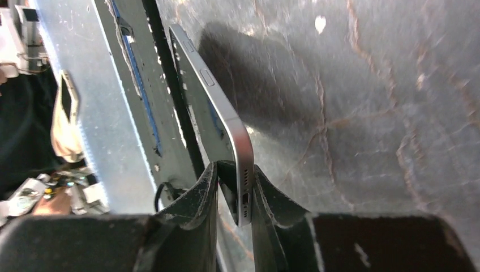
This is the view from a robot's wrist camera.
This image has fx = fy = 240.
In camera coordinates, the grey phone has a depth of 112 millimetres.
The lateral move that lines the hand up with the grey phone is 6 millimetres to the left.
